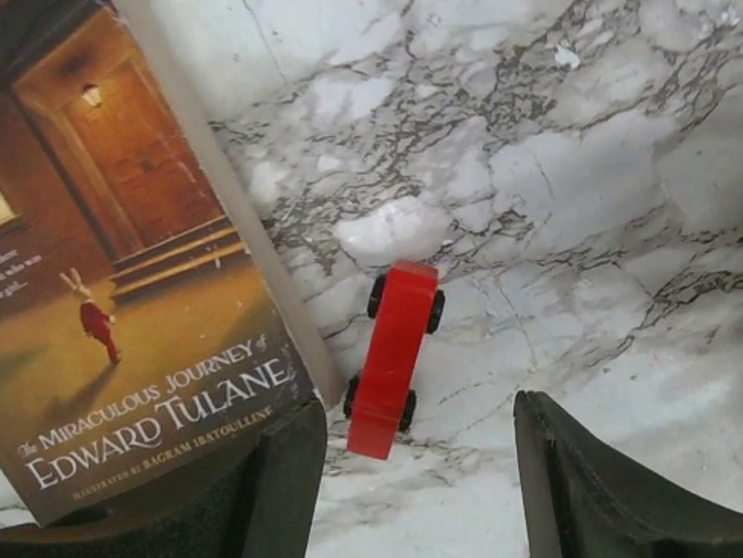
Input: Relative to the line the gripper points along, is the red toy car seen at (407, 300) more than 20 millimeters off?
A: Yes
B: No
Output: B
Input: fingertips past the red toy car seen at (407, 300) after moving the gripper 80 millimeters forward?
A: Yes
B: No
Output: A
